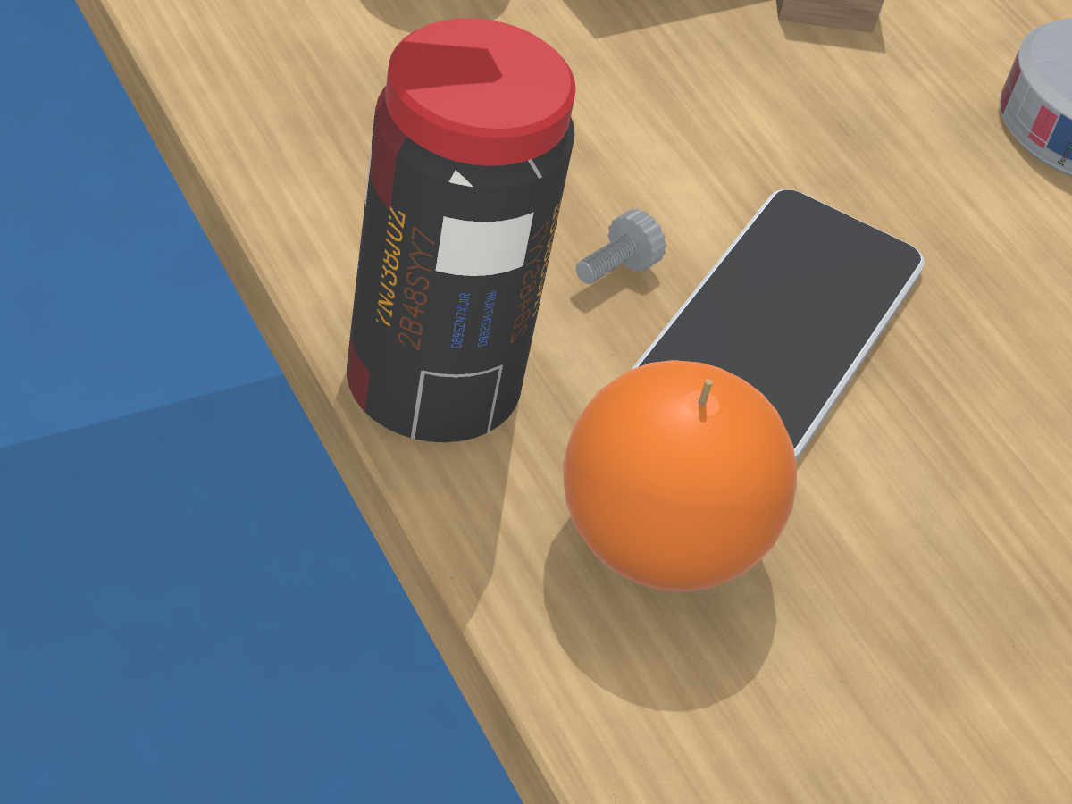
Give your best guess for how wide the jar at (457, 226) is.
6.4 cm.
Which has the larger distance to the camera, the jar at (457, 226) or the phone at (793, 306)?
The phone.
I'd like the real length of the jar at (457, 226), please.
15.2 cm.
